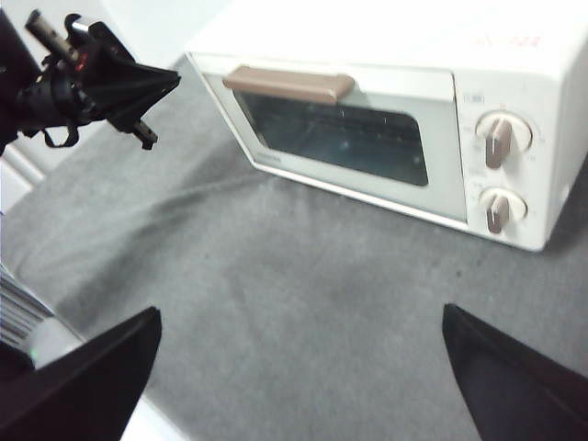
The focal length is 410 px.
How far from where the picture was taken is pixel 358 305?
16.21 inches

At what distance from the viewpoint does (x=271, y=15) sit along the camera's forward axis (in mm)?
413

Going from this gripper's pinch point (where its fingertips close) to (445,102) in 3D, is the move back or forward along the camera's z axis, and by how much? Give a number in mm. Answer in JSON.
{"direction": "forward", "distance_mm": 173}

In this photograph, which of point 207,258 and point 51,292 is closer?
point 207,258

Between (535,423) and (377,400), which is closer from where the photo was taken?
(535,423)

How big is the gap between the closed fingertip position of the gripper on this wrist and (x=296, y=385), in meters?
0.287

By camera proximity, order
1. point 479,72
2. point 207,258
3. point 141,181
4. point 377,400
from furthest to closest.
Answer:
1. point 141,181
2. point 207,258
3. point 377,400
4. point 479,72

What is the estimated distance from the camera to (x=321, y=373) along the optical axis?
38.2 centimetres

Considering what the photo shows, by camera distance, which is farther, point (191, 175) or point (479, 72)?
point (191, 175)

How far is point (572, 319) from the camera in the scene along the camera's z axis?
13.39 inches

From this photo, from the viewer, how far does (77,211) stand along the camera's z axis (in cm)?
68.6

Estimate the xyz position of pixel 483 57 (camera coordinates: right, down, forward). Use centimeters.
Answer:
(11.5, -10.2, 26.2)

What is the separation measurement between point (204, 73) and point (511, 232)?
345mm

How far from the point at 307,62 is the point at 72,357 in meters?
0.306

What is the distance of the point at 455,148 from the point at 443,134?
15mm

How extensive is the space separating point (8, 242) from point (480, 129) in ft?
2.452

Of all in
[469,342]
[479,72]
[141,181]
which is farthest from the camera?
[141,181]

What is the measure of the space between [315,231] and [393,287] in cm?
12.1

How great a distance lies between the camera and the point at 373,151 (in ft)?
1.321

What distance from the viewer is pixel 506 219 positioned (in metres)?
0.338

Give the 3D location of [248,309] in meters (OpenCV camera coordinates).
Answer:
(-0.058, 0.098, 0.452)

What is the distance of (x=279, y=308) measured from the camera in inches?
17.31

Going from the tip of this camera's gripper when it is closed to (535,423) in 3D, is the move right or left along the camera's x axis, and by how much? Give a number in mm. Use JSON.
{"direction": "right", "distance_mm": 45}

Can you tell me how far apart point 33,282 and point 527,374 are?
68.6 cm

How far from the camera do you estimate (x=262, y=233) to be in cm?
51.6

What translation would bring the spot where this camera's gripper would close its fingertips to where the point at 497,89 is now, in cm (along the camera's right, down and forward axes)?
(12.3, -11.2, 14.1)

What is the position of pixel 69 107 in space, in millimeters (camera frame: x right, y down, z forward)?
(-239, -115, 429)
